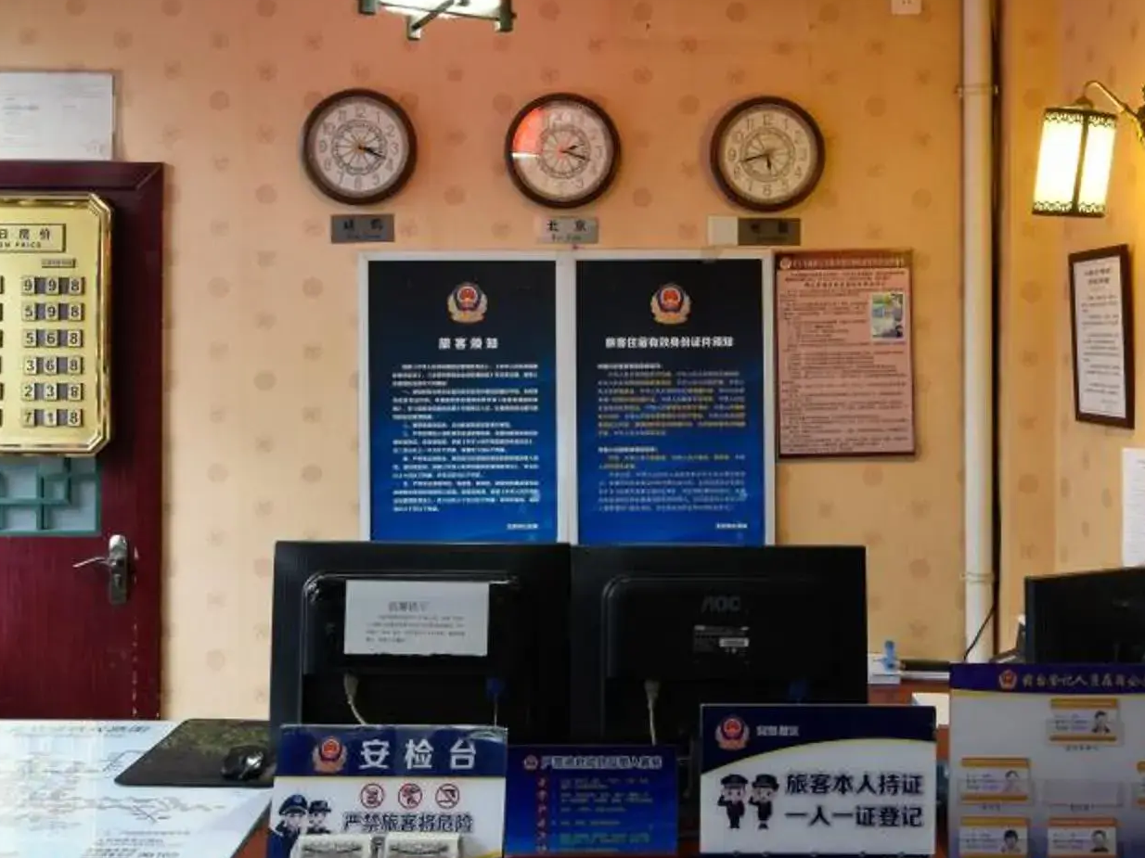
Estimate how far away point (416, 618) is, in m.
2.377
